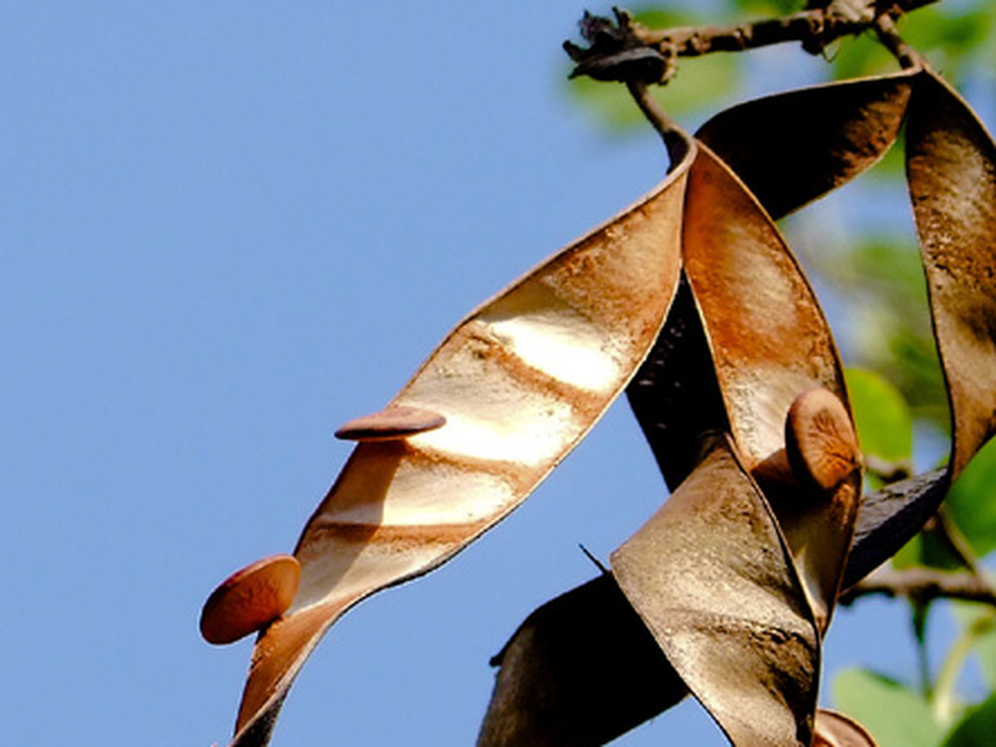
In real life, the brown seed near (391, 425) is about 0.011 metres long.
